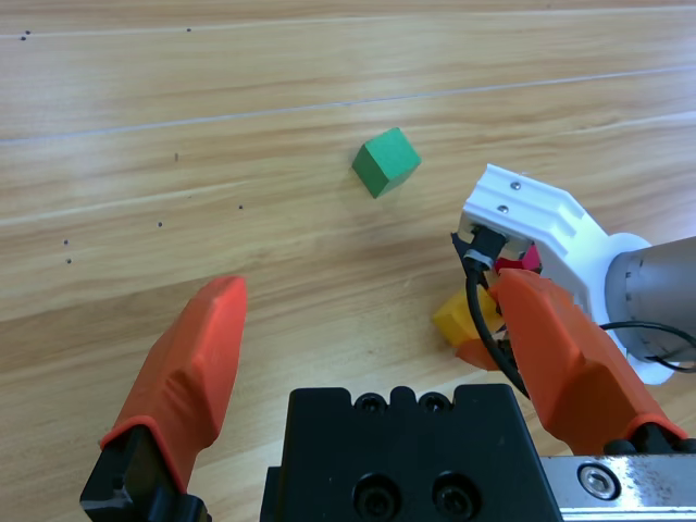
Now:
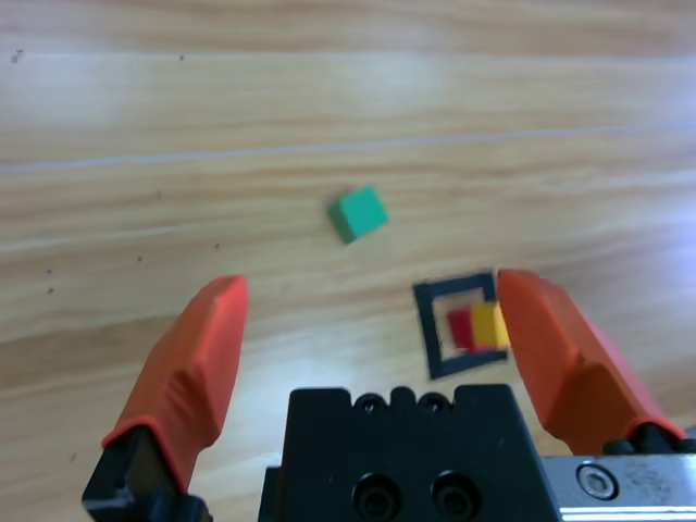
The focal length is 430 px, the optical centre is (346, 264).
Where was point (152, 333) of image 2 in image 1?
[178, 300]
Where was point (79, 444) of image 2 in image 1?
[107, 425]
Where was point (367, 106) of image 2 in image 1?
[377, 63]
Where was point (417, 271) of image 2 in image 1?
[452, 220]
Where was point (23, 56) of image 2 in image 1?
[29, 37]
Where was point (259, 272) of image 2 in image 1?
[286, 230]
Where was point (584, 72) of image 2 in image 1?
[590, 20]
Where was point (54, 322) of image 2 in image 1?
[73, 294]
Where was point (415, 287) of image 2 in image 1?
[453, 237]
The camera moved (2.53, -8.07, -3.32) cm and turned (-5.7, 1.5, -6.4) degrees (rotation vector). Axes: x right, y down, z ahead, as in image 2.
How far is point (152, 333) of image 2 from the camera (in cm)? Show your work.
Match in image 1: (178, 300)
Lens distortion: small
Without the rotation = (178, 300) rotated by (5.7, -1.5, 6.4) degrees = (165, 238)
Disparity in y = 238 - 333 = -95 px
Pixels from centre = 238 - 264 = -26 px
Depth = (focal length · move down - pixels from centre · move ahead) / disparity = (430 · (-8.07) - (-26) · (-3.32)) / (-95) = (-3470.1 - 86.32) / (-95) = -3556.42 / (-95) = 37.4 cm
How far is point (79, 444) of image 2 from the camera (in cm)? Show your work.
Match in image 1: (107, 425)
Lens distortion: small
Without the rotation = (107, 425) rotated by (5.7, -1.5, 6.4) degrees = (85, 352)
Disparity in y = 352 - 444 = -92 px
Pixels from centre = 352 - 264 = 88 px
Depth = (focal length · move down - pixels from centre · move ahead) / disparity = (430 · (-8.07) - 88 · (-3.32)) / (-92) = (-3470.1 - (-292.16)) / (-92) = -3177.94 / (-92) = 34.5 cm
